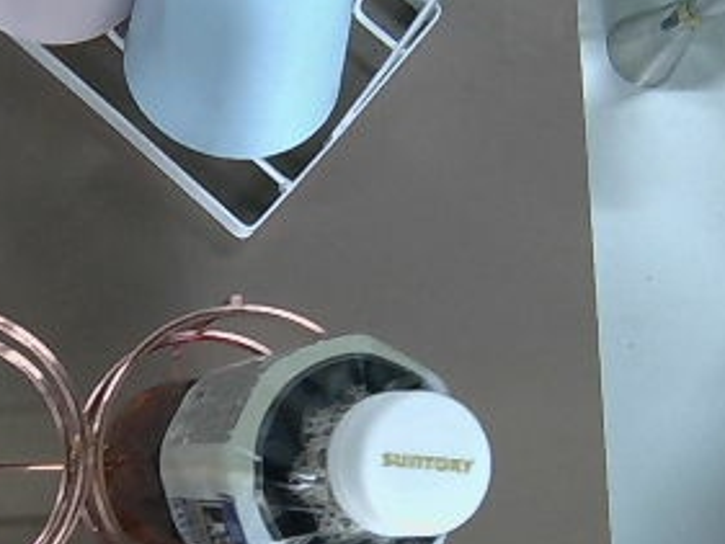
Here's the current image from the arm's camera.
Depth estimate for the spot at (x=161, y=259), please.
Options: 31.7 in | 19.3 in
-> 19.3 in
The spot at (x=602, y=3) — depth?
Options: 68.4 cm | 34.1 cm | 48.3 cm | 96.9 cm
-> 68.4 cm
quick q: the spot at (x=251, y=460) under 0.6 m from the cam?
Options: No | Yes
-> Yes
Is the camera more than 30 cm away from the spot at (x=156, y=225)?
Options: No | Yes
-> Yes
